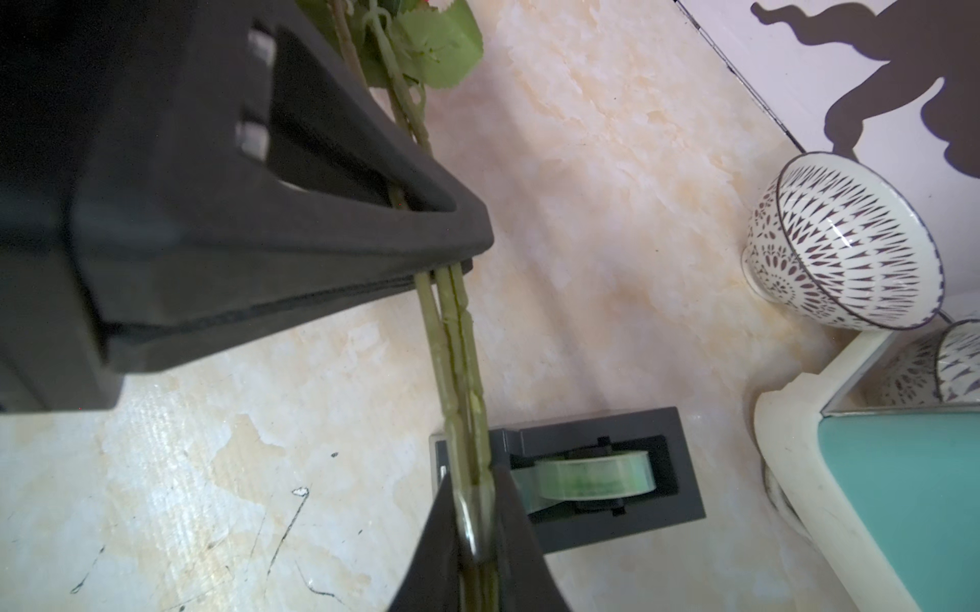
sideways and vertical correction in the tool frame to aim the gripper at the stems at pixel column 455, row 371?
6 mm left / 33 mm up.
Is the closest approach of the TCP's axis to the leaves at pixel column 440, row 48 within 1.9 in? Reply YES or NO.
NO.
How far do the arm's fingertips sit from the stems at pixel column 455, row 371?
34 mm.
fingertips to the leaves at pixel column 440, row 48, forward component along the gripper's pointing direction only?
93 mm forward.
